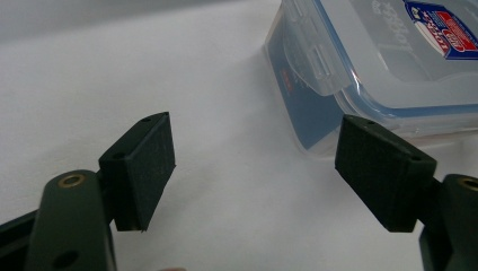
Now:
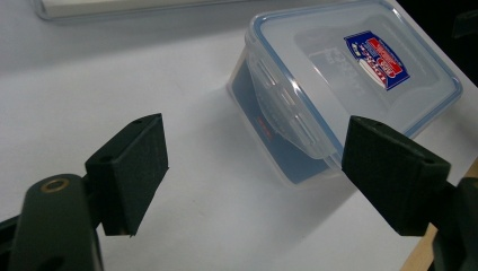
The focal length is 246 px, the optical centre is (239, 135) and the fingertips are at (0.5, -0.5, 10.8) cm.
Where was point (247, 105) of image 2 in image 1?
[275, 59]
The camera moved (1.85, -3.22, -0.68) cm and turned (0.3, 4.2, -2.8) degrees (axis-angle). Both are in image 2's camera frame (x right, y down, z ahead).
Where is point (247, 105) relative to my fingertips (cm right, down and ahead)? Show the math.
In image 1: (275, 59)
Lens distortion: small
With the camera's turn undone = (275, 59) rotated by (-0.3, -4.2, 2.8) degrees = (260, 62)
Disparity in y = 62 - 105 = -43 px
Pixels from centre = 62 - 135 = -73 px
Depth = (focal length · move down - pixels from centre · move ahead) / disparity = (246 · (-3.22) - (-73) · (-0.68)) / (-43) = (-792.12 - 49.64) / (-43) = -841.76 / (-43) = 19.6 cm
Right of the camera = (x - centre x) · depth / focal length = (247 - 239) · 19.6 / 246 = 0.6 cm
Down from the camera = (y - centre y) · depth / focal length = (105 - 135) · 19.6 / 246 = -2.4 cm
Offset = (right, down, depth) - fingertips = (0.6, -2.4, 19.6) - (0.5, -0.5, 10.8) = (0.1, -1.9, 8.8) cm
Would the fingertips close on that exact spot? no
